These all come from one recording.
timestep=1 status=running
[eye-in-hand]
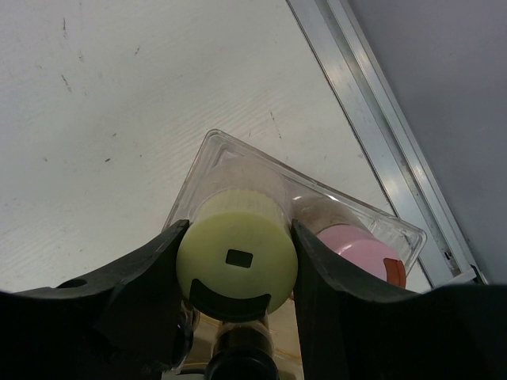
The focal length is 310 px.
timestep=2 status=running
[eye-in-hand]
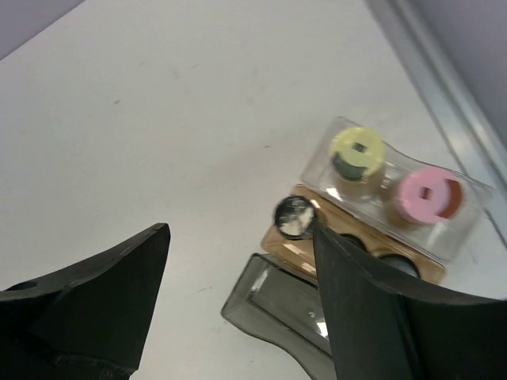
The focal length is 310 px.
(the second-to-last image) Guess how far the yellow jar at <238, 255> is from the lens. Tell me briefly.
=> 116 mm from the camera.
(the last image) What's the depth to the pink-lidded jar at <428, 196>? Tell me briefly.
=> Approximately 248 mm.
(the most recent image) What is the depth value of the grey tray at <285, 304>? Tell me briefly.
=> Depth: 381 mm.
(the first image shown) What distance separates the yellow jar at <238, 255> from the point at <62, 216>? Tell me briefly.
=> The distance is about 215 mm.
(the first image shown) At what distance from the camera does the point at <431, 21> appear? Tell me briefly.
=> 214 mm, roughly.
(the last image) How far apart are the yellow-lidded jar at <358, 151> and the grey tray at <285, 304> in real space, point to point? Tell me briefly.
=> Close to 212 mm.
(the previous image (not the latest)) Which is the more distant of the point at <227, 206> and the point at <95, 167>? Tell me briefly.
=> That would be the point at <95, 167>.
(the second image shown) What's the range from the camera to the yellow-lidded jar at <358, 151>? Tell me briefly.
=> Estimated at 270 mm.
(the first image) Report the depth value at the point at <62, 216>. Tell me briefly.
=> It's 262 mm away.
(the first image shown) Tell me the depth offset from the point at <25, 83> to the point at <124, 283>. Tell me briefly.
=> Just about -172 mm.
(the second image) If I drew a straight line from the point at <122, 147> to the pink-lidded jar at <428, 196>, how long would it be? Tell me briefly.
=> It's about 432 mm.
